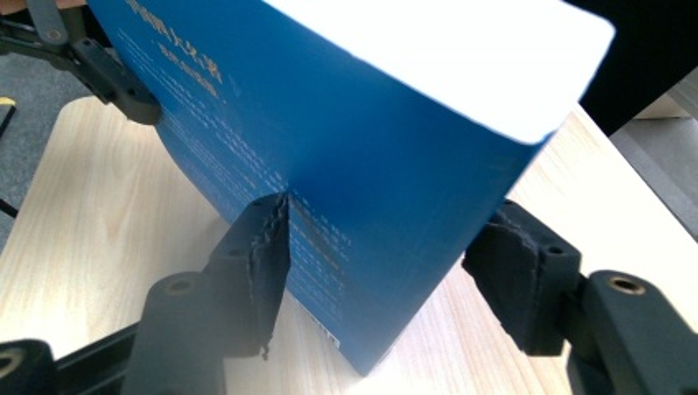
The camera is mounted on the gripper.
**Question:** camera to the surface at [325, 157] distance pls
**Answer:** It's roughly 76 millimetres from the lens.

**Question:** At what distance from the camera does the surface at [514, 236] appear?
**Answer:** That's 77 millimetres.

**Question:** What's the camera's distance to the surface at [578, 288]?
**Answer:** It's 70 millimetres away.

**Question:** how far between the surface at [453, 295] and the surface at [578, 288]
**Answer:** Approximately 227 millimetres.

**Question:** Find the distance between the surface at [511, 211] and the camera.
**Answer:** The surface at [511, 211] sits about 86 millimetres away.

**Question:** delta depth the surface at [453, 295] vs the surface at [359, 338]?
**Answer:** It's 104 millimetres farther away.

